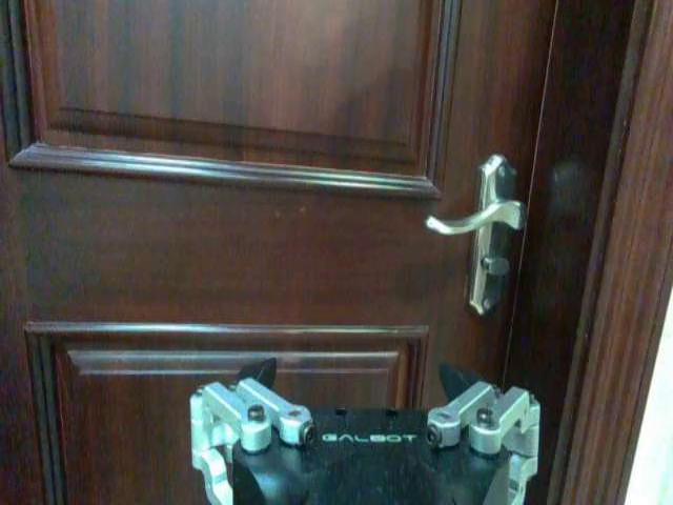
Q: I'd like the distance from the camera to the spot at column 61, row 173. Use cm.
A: 35.7
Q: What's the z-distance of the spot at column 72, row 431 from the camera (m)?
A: 0.409
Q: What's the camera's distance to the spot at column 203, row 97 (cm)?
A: 36.5
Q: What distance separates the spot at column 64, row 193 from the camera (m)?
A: 0.361
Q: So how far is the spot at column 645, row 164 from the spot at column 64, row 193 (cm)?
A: 58.2
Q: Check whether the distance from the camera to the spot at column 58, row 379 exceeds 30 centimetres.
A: Yep
